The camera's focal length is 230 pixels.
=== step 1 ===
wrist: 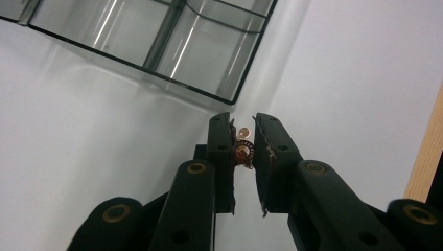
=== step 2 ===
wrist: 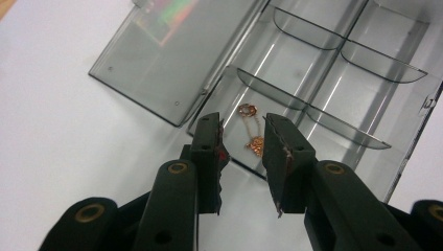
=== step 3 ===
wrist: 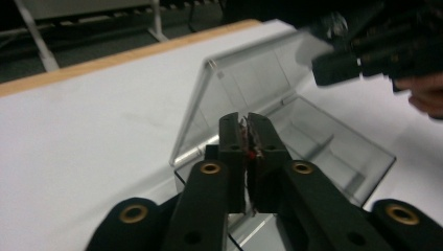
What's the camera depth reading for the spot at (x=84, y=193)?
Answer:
~21.4 cm
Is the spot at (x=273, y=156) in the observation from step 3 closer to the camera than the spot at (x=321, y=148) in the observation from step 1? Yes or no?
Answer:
yes
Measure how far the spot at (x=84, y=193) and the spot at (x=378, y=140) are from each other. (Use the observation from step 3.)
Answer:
~36.2 cm
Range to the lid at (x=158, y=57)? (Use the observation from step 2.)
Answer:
~21.0 cm
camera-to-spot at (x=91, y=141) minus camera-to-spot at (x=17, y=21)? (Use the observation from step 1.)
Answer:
~3.5 cm
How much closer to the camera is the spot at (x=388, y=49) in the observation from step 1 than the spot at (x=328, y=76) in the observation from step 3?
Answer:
6.4 cm
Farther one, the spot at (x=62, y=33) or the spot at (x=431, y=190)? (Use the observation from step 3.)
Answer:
the spot at (x=62, y=33)
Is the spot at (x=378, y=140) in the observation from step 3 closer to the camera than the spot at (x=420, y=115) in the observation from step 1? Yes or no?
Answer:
no
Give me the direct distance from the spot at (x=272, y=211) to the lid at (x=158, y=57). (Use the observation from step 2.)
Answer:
~16.6 cm
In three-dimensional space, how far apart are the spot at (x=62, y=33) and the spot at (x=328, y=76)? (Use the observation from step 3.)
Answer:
~201.1 cm
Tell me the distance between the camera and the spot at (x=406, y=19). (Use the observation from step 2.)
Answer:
~18.9 cm
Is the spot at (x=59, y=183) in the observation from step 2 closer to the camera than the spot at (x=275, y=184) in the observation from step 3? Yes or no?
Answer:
no
